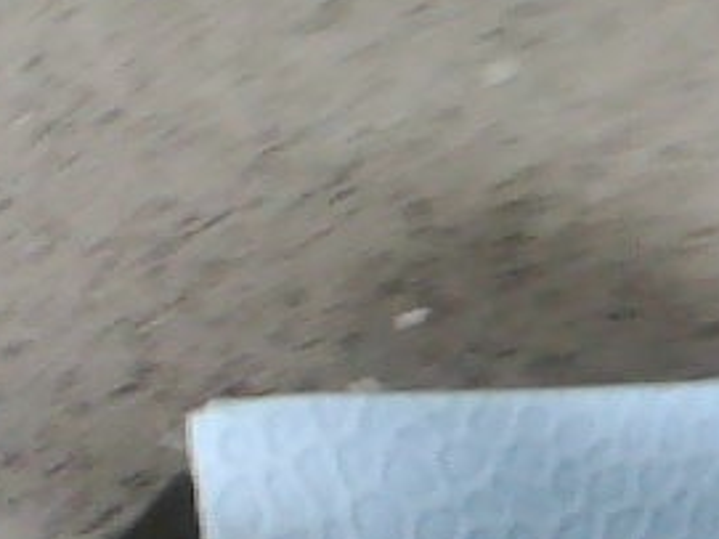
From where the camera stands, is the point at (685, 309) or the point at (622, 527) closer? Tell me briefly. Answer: The point at (622, 527) is in front.
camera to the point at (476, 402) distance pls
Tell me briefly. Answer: I'd say 0.106 metres.
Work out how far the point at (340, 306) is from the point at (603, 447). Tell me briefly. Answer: About 0.110 metres apart.
